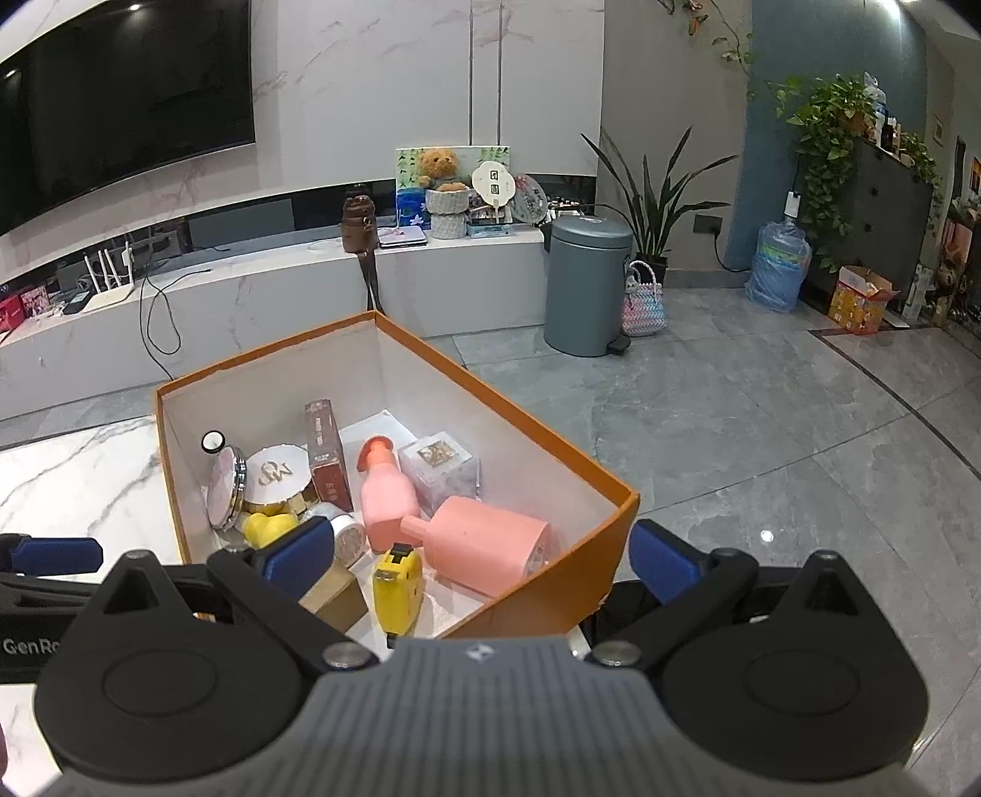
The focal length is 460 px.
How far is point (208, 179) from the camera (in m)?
1.180
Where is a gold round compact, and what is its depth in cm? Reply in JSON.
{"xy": [277, 482], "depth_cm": 34.5}
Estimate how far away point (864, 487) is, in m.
0.905
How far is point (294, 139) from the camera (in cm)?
120.1
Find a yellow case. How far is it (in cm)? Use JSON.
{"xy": [396, 582], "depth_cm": 24.8}
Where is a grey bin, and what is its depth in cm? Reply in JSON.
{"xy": [590, 250], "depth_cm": 120.4}
